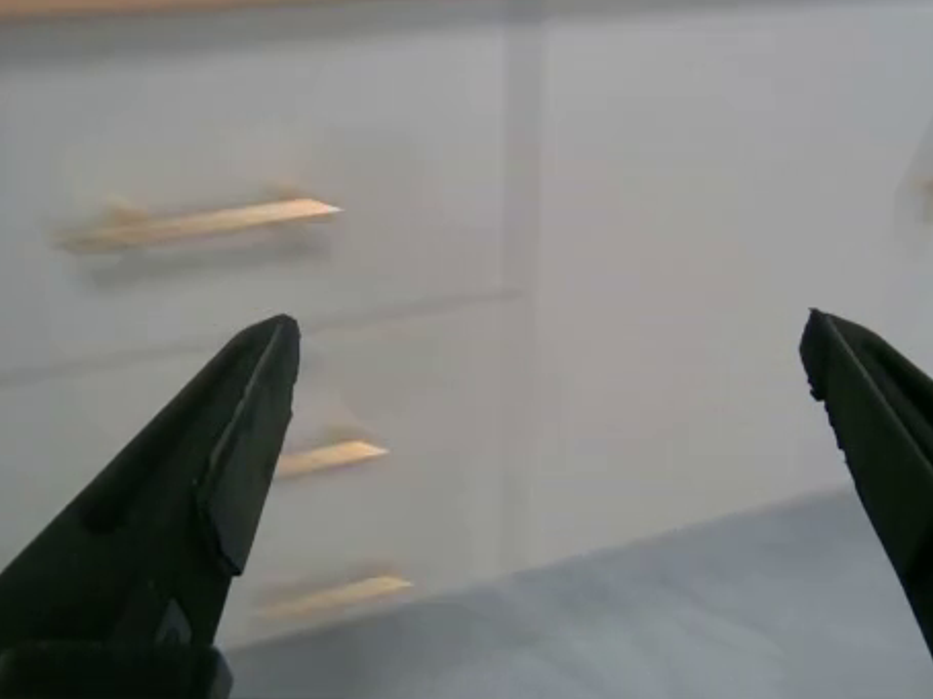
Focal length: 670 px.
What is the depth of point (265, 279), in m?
0.429
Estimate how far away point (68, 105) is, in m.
0.328
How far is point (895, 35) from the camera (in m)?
0.440
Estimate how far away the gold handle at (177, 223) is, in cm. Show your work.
Physical span ≈ 14.6 cm
Edges: (59, 240), (323, 202)
Apparent span = sqrt((323 - 59)^2 + (240 - 202)^2) = 267 px
Depth = focal length * physical span / apparent span = 670 * 14.6 / 267 = 36.6 cm
